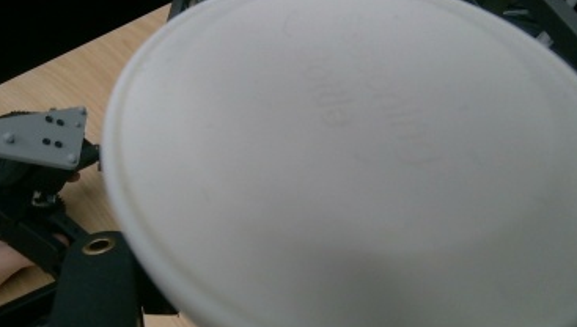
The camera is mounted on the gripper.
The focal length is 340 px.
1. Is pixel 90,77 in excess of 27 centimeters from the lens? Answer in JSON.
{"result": true}
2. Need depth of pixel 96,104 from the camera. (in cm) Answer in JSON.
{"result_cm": 41.2}
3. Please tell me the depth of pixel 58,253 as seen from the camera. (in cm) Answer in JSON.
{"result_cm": 25.6}
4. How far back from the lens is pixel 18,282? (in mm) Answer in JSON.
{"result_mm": 287}
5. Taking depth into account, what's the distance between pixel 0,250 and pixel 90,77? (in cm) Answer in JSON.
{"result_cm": 25.3}
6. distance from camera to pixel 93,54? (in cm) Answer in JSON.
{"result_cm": 46.6}
